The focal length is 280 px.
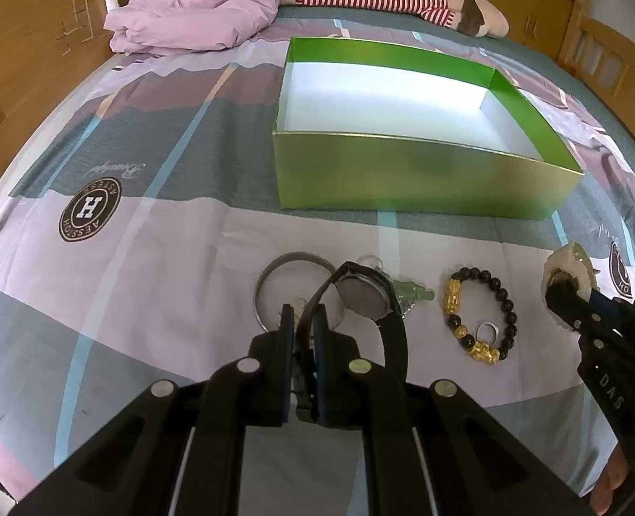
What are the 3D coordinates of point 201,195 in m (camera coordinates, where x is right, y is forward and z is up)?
(-0.096, 0.213, 0.052)

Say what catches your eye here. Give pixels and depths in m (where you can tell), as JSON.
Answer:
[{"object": "green jade charm", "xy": [413, 297], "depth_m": 0.174}, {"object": "silver bangle", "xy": [264, 276]}, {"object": "black watch", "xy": [363, 295], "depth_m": 0.138}, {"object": "crumpled pink garment", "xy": [197, 13], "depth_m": 0.328}]

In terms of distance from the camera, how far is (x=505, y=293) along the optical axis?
0.576ft

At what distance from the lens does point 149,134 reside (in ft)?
0.851

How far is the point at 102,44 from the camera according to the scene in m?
0.345

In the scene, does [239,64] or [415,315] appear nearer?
[415,315]

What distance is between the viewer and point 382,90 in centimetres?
30.1

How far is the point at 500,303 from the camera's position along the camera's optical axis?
17.9cm

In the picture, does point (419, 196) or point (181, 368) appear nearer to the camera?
point (181, 368)

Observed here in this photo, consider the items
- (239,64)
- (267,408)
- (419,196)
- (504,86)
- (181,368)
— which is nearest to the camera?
(267,408)

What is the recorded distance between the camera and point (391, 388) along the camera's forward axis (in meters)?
0.068

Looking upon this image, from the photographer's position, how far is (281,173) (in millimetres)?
177

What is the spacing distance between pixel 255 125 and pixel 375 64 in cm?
16.5

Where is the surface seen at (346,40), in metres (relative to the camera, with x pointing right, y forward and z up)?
(0.037, 0.246, 0.247)

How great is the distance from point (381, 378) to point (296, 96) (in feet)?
1.041

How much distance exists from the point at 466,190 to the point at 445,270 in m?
0.063

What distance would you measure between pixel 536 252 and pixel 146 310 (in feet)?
1.074

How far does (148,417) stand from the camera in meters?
0.052
